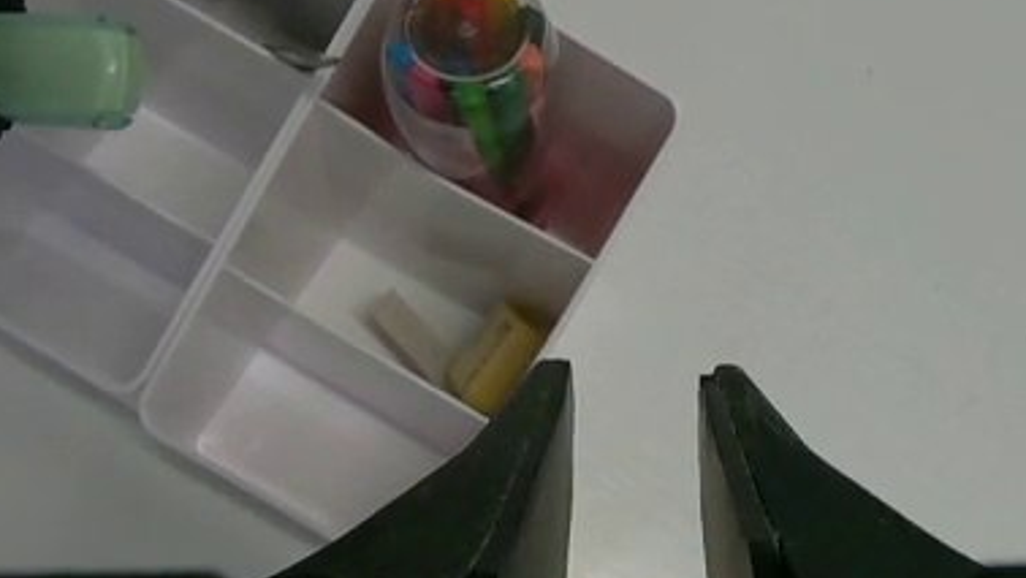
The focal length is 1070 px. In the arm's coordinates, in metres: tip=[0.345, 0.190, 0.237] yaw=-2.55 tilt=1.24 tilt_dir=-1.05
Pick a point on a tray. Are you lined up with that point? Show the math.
Tray: at (39, 299)
Where the gripper would land if lowered straight down: (506, 552)
Offset right in the picture: about -0.168 m
Offset up in the picture: about 0.082 m
Picture right, in the arm's axes = (cos(yaw), sin(yaw)) = (cos(-2.55), sin(-2.55)) = (-0.830, -0.558)
Picture up, in the arm's axes = (-sin(yaw), cos(yaw)) = (0.558, -0.830)
Move = offset right * picture right + offset up * picture up = -0.168 * (-0.830, -0.558) + 0.082 * (0.558, -0.830) = (0.185, 0.026) m
Target = tip + move = (0.345, 0.190) + (0.185, 0.026) = (0.530, 0.216) m
Distance to move = sqrt(0.185^2 + 0.026^2) = 0.187 m
Lined up (within 0.02 m)? 0.187 >= 0.02, so no
